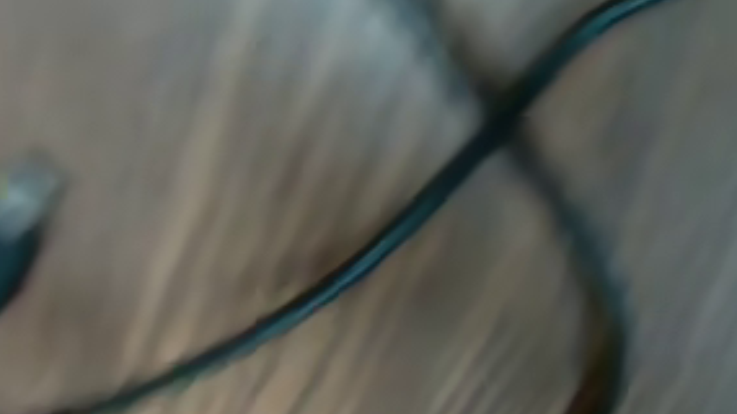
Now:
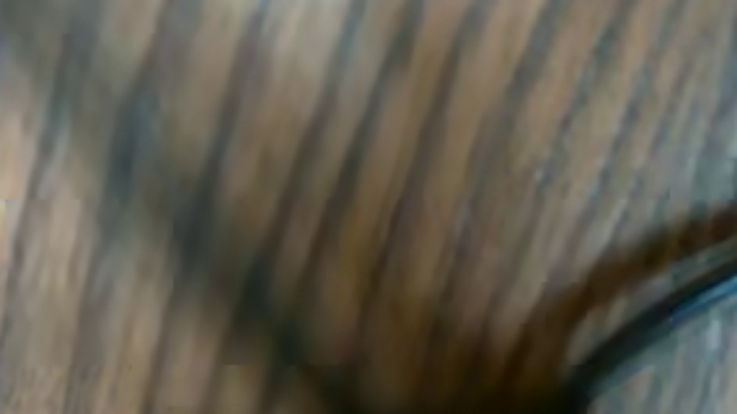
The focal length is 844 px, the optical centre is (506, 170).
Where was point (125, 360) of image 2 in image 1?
[337, 18]
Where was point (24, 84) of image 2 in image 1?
out of view
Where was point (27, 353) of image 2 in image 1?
[282, 8]
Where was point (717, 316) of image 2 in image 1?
[679, 24]
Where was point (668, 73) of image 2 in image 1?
out of view
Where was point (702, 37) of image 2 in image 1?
out of view
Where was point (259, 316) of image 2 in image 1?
out of view
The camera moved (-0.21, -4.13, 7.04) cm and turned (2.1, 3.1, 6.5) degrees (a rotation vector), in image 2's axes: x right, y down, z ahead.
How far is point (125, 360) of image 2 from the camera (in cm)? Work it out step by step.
Match in image 1: (337, 18)
Lens distortion: small
Without the rotation = (337, 18) rotated by (-2.1, -3.1, -6.5) degrees = (276, 71)
Parallax in y = 71 - 360 = -289 px
Pixels from centre = 71 - 170 = -99 px
Depth = (focal length * move down - pixels from centre * move ahead) / parallax = (844 * (-4.13) - (-99) * 7.04) / (-289) = (-3485.72 - (-696.96)) / (-289) = -2788.76 / (-289) = 9.6 cm
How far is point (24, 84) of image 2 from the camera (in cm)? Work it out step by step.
Match in image 1: out of view, so can't triangulate
Estimated depth: about 8.9 cm
